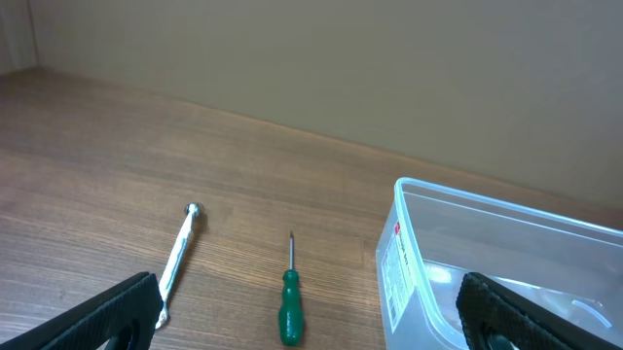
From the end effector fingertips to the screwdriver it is 0.185 m.
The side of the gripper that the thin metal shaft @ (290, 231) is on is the left.
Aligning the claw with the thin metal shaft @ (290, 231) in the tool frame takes 0.026 m to the left and 0.147 m down.
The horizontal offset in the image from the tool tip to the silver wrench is 0.125 m to the left.
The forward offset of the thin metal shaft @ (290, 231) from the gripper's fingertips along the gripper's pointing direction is 0.229 m.
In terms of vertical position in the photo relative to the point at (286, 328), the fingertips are further up.
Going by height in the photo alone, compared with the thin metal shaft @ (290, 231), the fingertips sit lower.
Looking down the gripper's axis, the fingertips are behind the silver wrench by 0.217 m.
